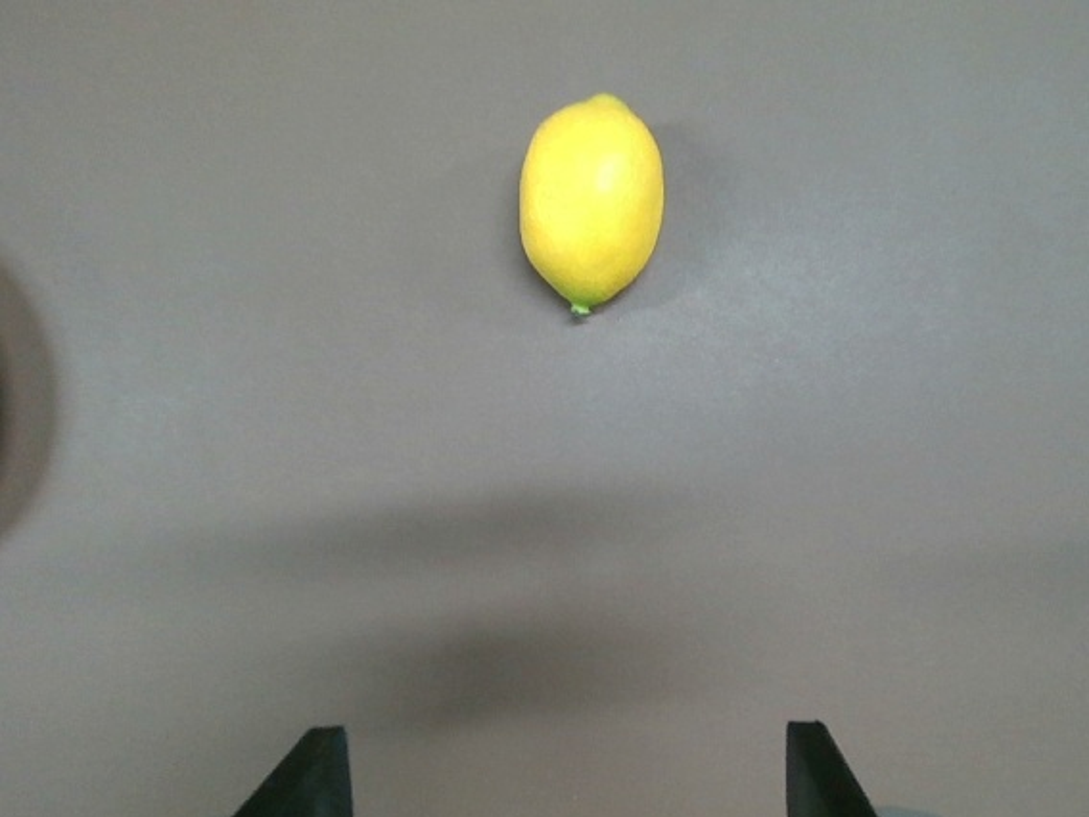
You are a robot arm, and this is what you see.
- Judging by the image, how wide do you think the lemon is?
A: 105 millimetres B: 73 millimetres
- B
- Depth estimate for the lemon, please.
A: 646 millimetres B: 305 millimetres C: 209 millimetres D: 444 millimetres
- B
